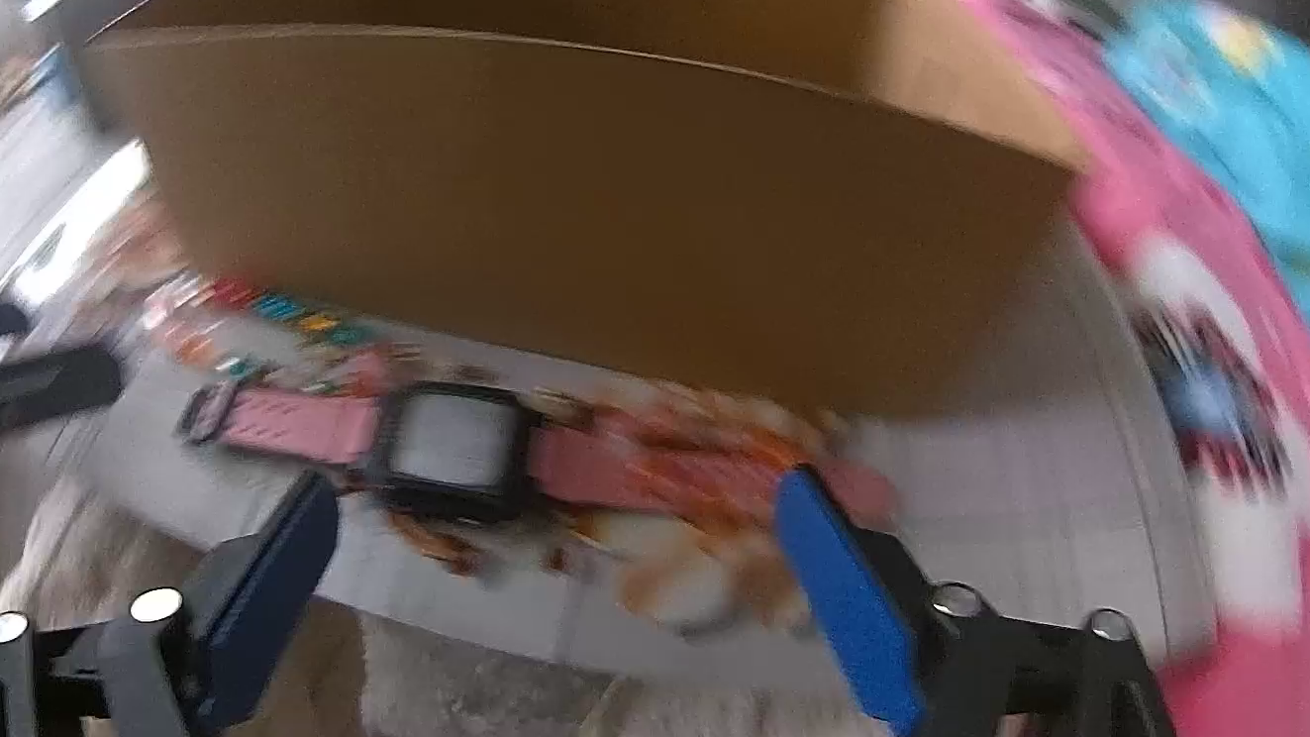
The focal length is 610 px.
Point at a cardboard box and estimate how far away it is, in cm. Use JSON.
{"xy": [703, 148], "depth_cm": 12.6}
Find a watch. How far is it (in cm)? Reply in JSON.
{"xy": [445, 452], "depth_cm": 14.3}
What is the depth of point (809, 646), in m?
0.12
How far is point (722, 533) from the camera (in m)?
0.14
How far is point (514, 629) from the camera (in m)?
0.13
